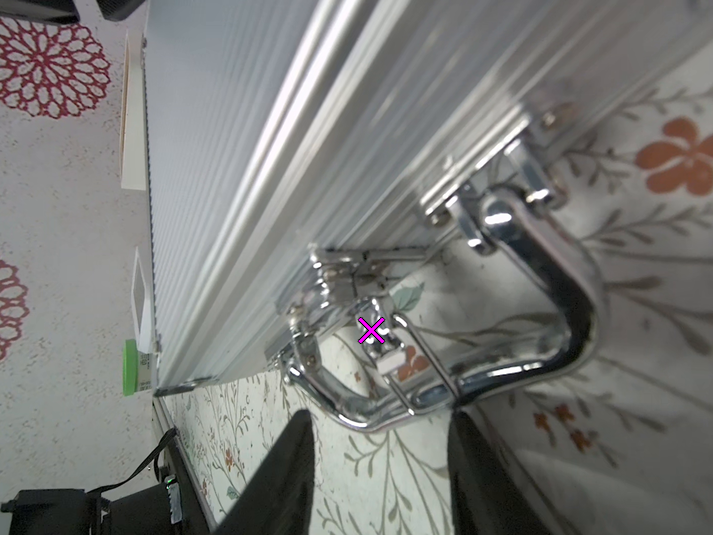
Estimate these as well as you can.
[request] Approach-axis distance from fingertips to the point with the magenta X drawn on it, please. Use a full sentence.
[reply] In the pointing direction, the distance still to close between the jaws and the point with the magenta X drawn on it is 0.5 inches.
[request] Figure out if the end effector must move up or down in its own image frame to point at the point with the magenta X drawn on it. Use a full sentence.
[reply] Per the wrist feed, pointing the jaws at the point with the magenta X drawn on it needs a move up.
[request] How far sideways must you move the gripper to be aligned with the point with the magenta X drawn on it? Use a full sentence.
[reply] Seen from the wrist camera, the point with the magenta X drawn on it is offset from the fingertips by 0.1 inches to the left.
